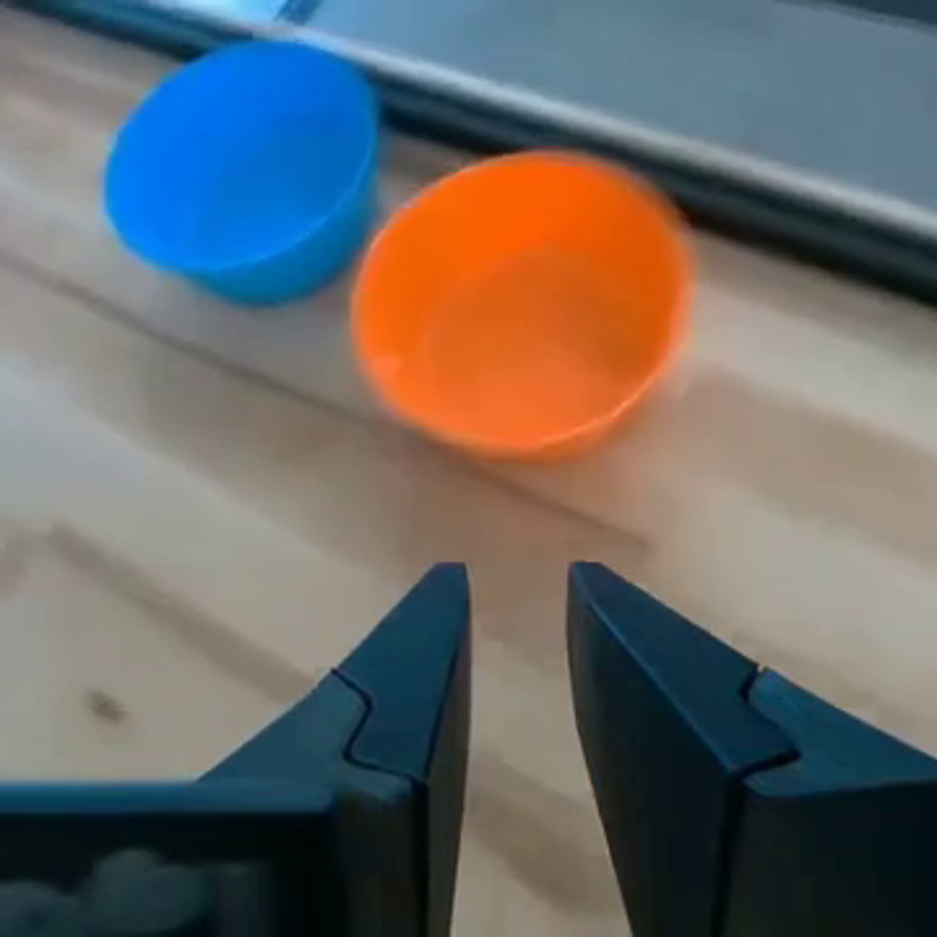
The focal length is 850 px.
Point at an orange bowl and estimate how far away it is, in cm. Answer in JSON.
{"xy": [527, 269], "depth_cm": 34.4}
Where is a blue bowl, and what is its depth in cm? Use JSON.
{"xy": [238, 183], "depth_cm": 39.1}
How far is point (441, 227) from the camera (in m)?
0.329
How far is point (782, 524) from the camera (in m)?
0.297
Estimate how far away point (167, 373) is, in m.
0.374
